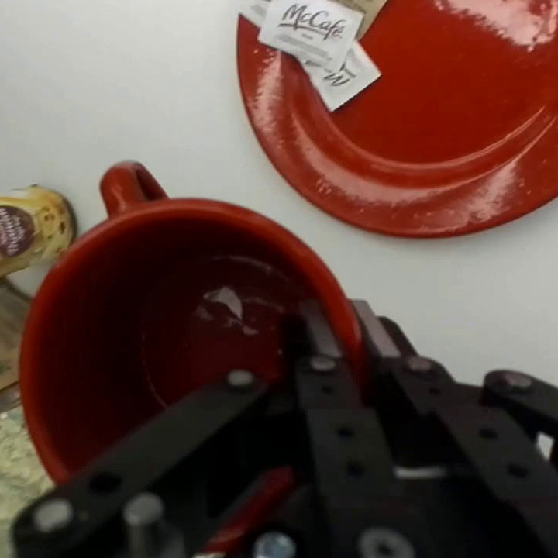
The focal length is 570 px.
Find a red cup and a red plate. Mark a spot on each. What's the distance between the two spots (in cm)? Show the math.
Red cup: pixel (170, 291), depth ≈ 21.3 cm
Red plate: pixel (497, 109), depth ≈ 36.2 cm
Difference in the image plane ≈ 22.4 cm
Depth difference = 36.2 − 21.3 = 14.9 cm
Distance = √(difference in the image plane² + depth difference²) = √(22.4² + 14.9²) = 26.9 cm
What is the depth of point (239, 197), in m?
0.476
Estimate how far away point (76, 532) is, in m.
0.080
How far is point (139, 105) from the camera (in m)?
0.501
